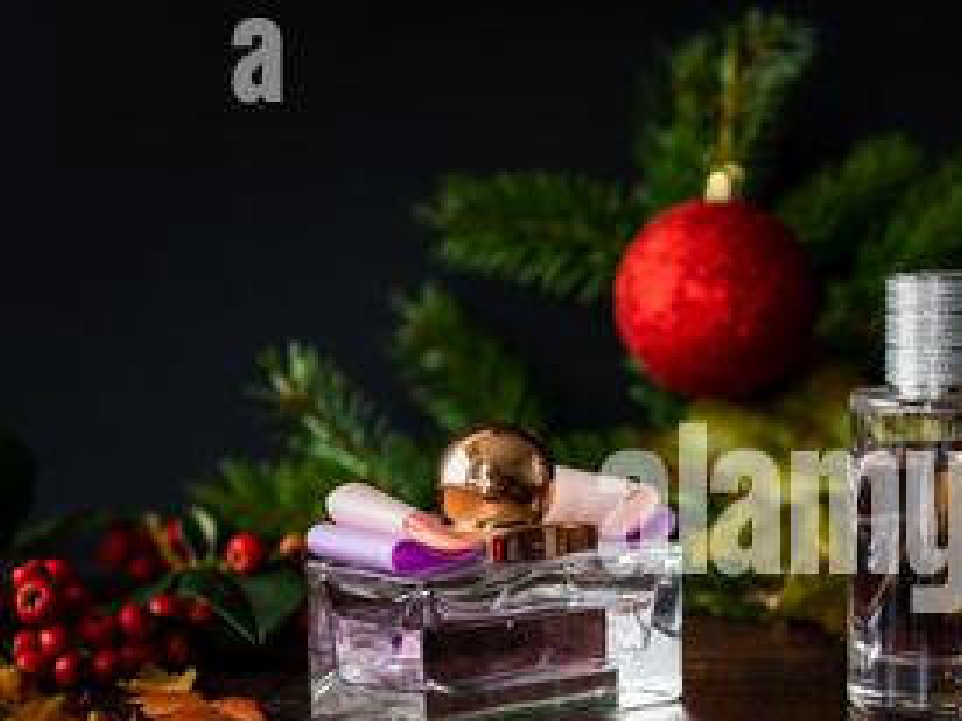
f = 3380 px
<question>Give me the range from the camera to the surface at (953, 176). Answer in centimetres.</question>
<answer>86.4 centimetres</answer>
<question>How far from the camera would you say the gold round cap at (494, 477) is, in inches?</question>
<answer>27.5 inches</answer>
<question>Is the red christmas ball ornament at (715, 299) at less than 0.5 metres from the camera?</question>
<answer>nope</answer>
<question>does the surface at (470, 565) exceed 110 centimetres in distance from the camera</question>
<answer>nope</answer>
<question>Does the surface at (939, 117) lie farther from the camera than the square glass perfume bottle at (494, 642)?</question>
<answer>yep</answer>
